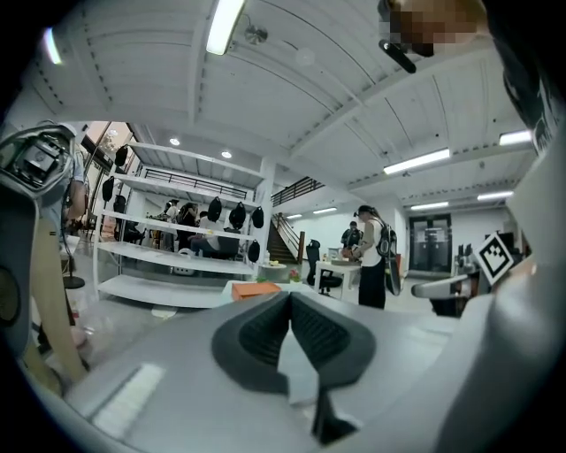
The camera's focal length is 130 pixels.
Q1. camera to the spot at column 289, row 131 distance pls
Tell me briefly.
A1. Measured from the camera, the spot at column 289, row 131 is 2076mm away.

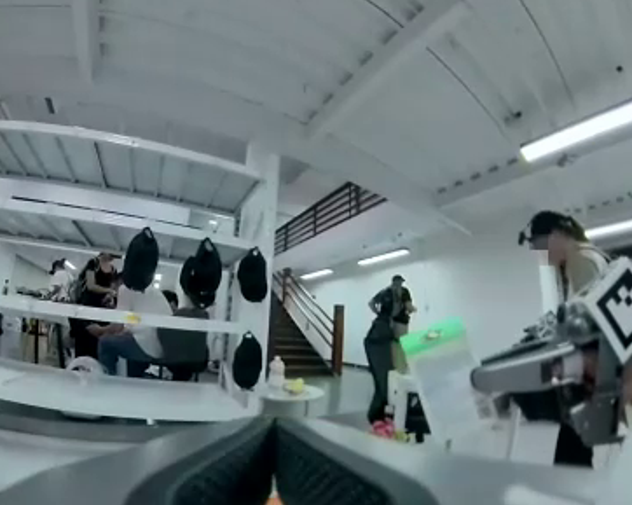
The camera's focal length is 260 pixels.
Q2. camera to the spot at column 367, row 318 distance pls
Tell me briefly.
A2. Measured from the camera, the spot at column 367, row 318 is 5368mm away.

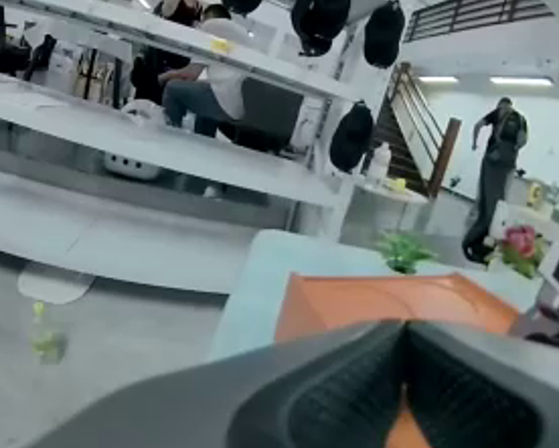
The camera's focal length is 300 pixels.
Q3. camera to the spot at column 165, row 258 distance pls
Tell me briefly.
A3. Measured from the camera, the spot at column 165, row 258 is 1375mm away.

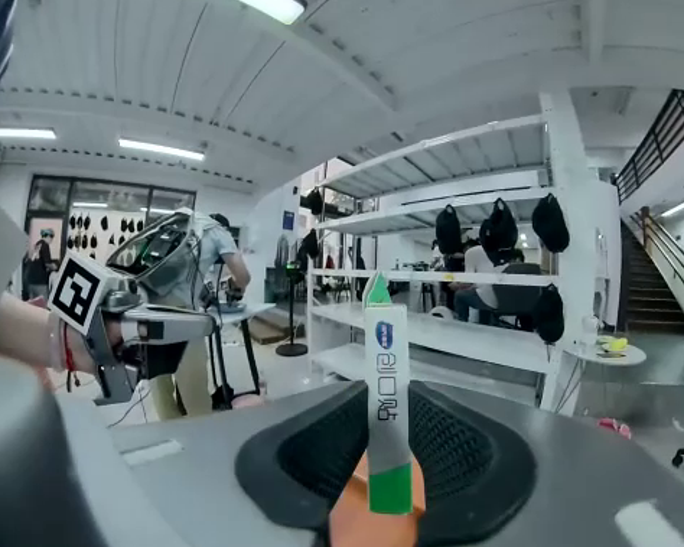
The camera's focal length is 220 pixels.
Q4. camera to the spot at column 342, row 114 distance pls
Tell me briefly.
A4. Measured from the camera, the spot at column 342, row 114 is 2313mm away.

